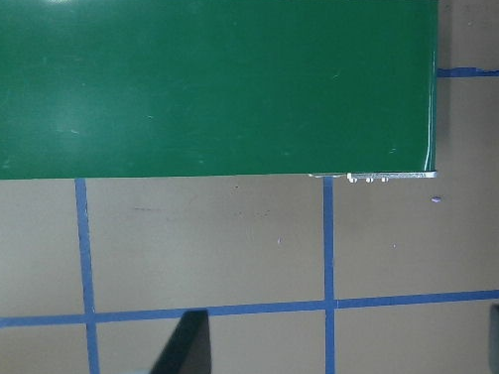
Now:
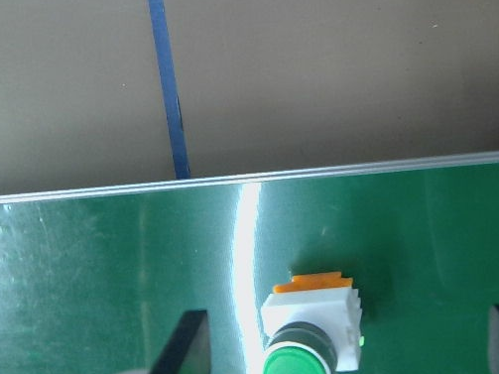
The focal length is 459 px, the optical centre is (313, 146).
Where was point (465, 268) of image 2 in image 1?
[242, 55]
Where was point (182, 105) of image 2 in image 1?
out of view
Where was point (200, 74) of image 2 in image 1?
out of view
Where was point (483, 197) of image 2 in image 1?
[254, 16]
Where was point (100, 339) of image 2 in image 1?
[3, 97]
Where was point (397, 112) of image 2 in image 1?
out of view
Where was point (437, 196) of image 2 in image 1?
[230, 14]
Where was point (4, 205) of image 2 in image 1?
out of view
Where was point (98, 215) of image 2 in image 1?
[12, 10]
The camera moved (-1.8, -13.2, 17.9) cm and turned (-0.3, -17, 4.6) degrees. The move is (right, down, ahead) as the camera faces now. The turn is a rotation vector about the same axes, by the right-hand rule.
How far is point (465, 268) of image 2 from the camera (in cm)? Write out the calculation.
Same point in image 1: (242, 55)
Lens distortion: small
Without the rotation = (242, 55) rotated by (0.3, 17, -4.6) degrees = (372, 53)
Disparity in y = 53 - 268 = -215 px
Pixels from centre = 53 - 146 = -93 px
Depth = (focal length * move down - pixels from centre * move ahead) / disparity = (459 * (-13.2) - (-93) * 17.9) / (-215) = (-6058.8 - (-1664.7)) / (-215) = -4394.1 / (-215) = 20.4 cm
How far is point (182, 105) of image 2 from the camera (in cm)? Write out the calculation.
Same point in image 1: out of view, so can't triangulate
Depth by eye: about 29.8 cm
